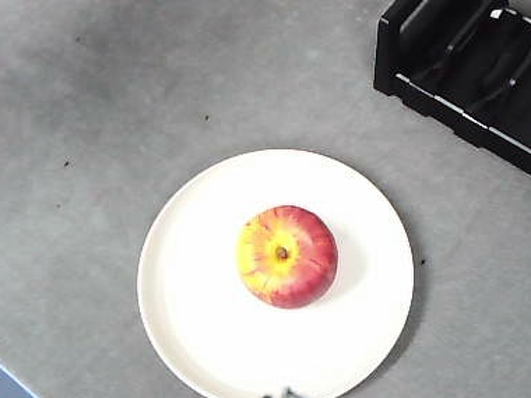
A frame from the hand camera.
- Which of the two, the apple at (287,256) or the plate at (241,349), is wider in reality?
= plate
- In the image, to move the apple at (287,256) to the plate at (241,349), is the direction down or up?
= down
